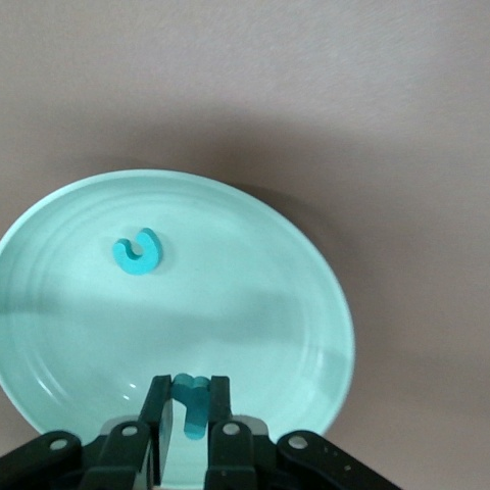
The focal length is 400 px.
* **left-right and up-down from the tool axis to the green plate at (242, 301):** right 1.0 inches, up 1.2 inches
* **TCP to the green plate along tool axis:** 2.1 inches
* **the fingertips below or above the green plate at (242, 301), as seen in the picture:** below
